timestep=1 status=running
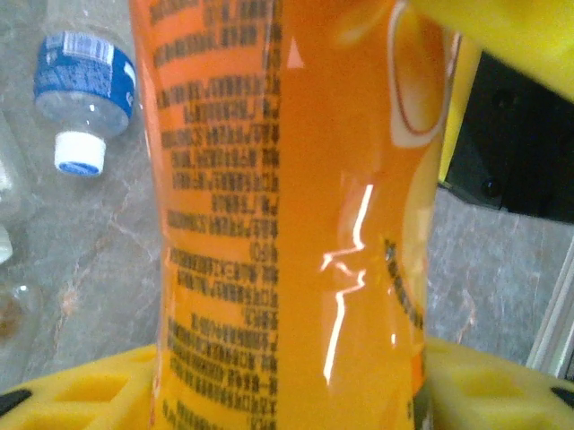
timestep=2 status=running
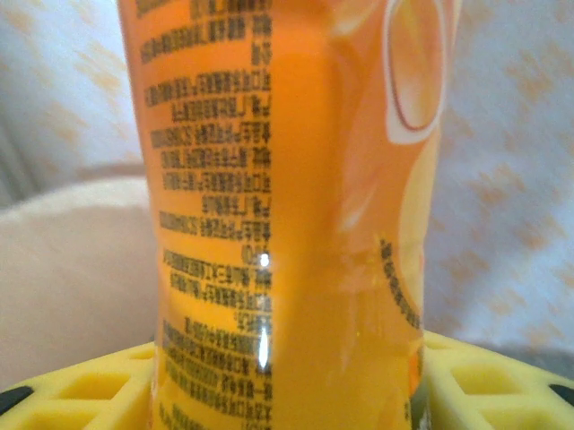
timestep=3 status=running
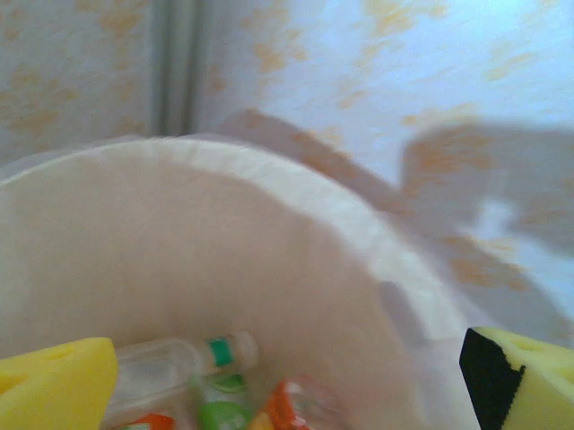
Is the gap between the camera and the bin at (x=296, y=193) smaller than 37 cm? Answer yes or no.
Yes.

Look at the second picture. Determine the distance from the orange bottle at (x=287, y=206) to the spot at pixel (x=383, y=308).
Approx. 2.6 cm.

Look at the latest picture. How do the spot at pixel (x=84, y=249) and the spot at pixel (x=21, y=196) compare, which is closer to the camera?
The spot at pixel (x=21, y=196).

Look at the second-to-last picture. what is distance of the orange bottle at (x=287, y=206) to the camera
Approx. 5.7 cm.

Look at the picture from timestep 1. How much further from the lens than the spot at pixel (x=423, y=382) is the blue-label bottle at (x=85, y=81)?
Approx. 16.8 cm.

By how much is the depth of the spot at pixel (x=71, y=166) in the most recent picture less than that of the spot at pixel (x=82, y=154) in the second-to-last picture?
24.7 cm.

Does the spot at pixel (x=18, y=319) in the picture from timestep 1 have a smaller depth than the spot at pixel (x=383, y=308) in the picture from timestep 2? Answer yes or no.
No.

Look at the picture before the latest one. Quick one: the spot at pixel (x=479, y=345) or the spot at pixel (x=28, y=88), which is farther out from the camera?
The spot at pixel (x=479, y=345).

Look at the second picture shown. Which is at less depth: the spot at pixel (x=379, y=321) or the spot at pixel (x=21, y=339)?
The spot at pixel (x=379, y=321).

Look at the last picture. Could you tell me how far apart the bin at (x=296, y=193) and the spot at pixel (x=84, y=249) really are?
Approx. 13.8 cm.

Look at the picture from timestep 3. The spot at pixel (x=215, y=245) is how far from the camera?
Approx. 27.0 cm.

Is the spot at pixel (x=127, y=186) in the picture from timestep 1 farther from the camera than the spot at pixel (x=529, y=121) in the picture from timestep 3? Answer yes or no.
Yes.

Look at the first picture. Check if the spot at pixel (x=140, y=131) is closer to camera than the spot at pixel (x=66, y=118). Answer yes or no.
No.

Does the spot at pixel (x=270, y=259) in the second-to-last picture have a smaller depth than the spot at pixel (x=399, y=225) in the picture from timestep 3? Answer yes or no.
Yes.

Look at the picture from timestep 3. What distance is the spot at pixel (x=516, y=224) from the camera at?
Approx. 22.6 cm.

